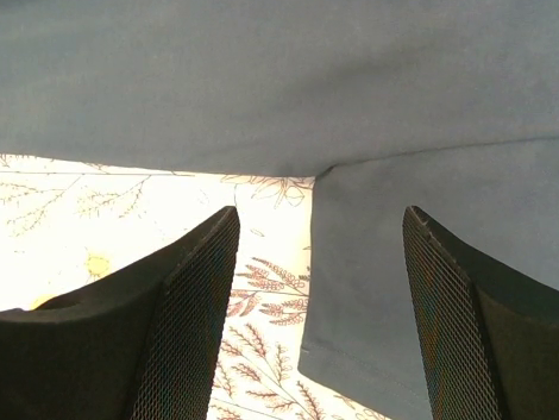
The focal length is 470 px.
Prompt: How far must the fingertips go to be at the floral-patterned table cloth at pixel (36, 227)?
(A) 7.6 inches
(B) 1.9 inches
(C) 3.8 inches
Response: A

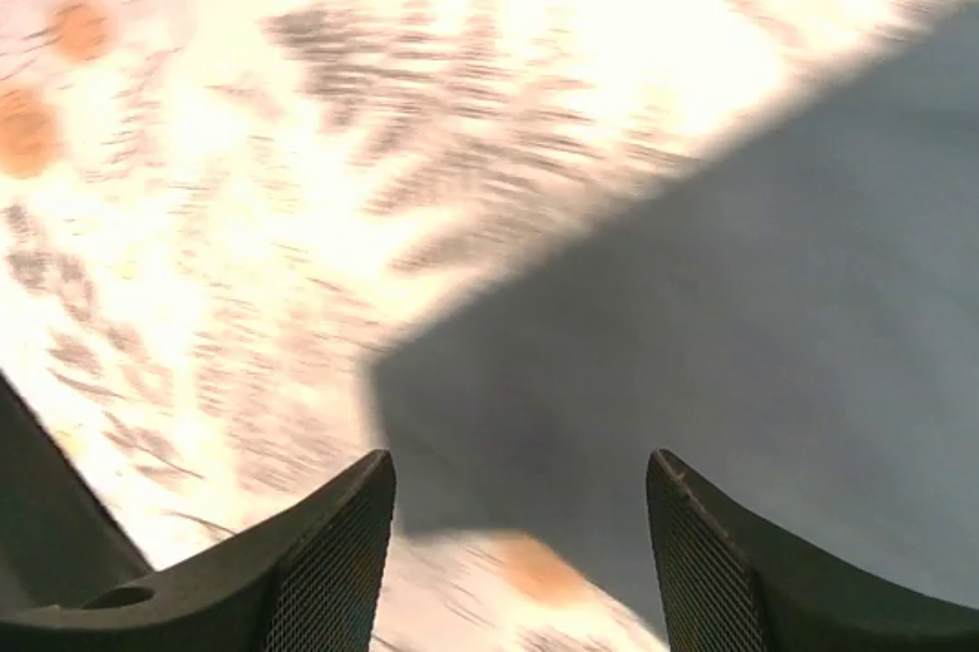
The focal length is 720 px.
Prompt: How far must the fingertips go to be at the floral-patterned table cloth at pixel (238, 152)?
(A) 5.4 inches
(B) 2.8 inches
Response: A

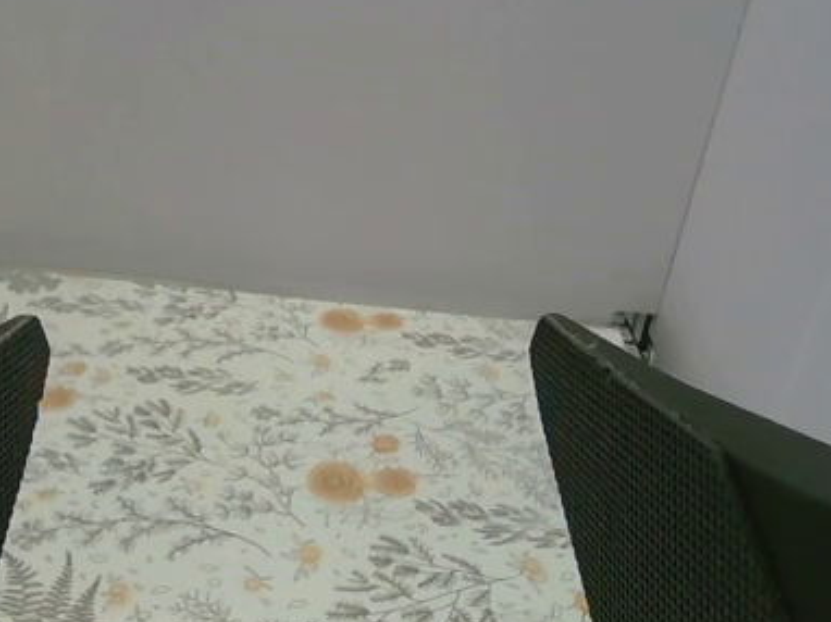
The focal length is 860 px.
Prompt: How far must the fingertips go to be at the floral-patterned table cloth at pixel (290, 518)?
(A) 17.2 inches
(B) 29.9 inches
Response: A

